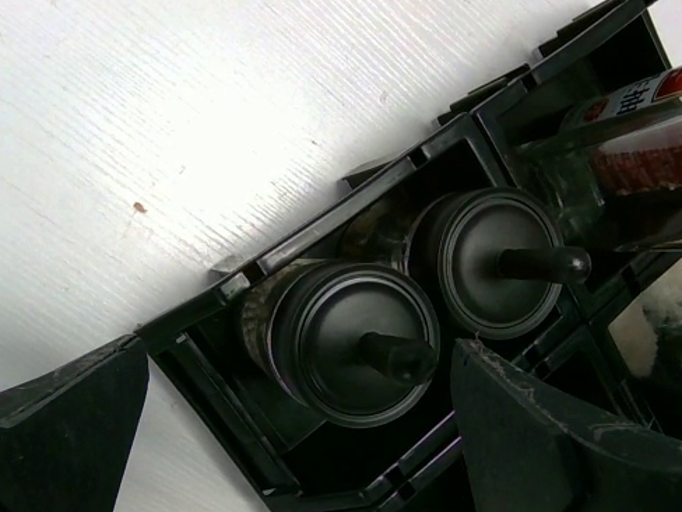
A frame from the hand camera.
pixel (x=324, y=147) z distance from camera: 31.3 centimeters
dist pixel (x=433, y=218) to pixel (x=298, y=83): 13.2 centimeters
Euclidean pixel (x=615, y=410)–pixel (x=324, y=147): 20.9 centimeters
pixel (x=544, y=388) camera distance: 10.6 centimeters
pixel (x=396, y=109) ↔ pixel (x=407, y=259) distance: 13.1 centimeters
pixel (x=433, y=218) camera distance: 22.4 centimeters
